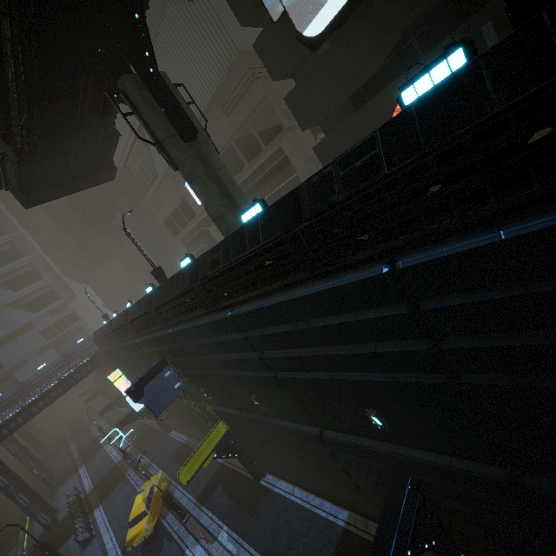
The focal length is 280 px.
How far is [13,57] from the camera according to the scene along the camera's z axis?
9930 mm

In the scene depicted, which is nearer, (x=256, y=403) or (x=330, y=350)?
(x=330, y=350)

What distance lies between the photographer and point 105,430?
45.9 metres

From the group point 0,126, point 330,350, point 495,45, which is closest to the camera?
point 495,45

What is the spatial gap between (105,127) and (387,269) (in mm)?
18230

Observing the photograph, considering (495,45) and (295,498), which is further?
(295,498)

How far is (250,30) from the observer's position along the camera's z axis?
20875mm

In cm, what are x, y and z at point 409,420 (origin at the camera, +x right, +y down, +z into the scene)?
(355, 383, 750)

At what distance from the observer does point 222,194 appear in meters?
12.7

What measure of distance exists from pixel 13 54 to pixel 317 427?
58.0ft

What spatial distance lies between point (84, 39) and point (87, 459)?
163 feet

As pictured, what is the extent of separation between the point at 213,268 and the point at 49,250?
258ft

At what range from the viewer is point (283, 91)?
21844 mm

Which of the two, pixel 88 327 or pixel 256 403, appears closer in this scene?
pixel 256 403

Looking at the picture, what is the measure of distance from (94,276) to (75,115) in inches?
2263

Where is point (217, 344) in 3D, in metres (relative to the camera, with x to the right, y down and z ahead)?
(-2.49, 2.74, 11.45)

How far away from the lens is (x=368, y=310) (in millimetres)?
6148

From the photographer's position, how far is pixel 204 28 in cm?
2023

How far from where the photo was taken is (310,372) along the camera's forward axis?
8.59 meters

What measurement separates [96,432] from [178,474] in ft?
144

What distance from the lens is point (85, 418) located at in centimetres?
6088

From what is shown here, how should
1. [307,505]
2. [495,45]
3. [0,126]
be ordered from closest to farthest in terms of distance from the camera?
[495,45] < [0,126] < [307,505]

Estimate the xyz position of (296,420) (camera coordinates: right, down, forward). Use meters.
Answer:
(0.79, 6.02, 11.70)
